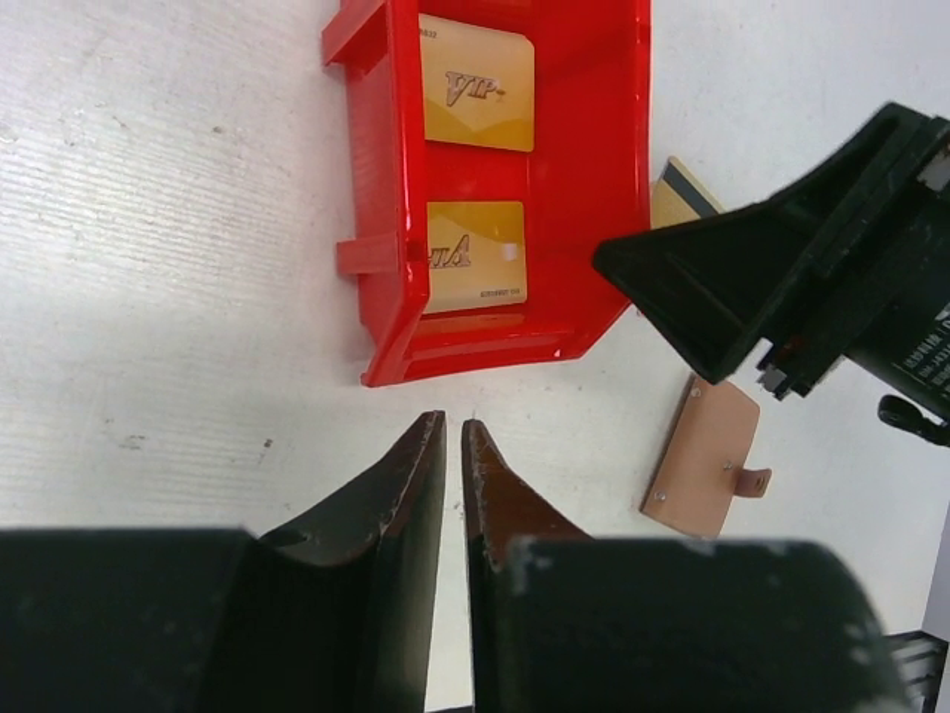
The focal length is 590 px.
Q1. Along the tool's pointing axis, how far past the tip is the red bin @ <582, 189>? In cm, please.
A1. 16.0 centimeters

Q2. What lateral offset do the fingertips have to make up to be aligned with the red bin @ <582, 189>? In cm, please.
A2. 5.5 centimeters right

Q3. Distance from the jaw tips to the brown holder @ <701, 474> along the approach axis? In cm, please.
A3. 11.4 centimeters

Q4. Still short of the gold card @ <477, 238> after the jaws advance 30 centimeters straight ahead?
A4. Nope

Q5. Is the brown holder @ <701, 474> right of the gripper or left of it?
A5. Right

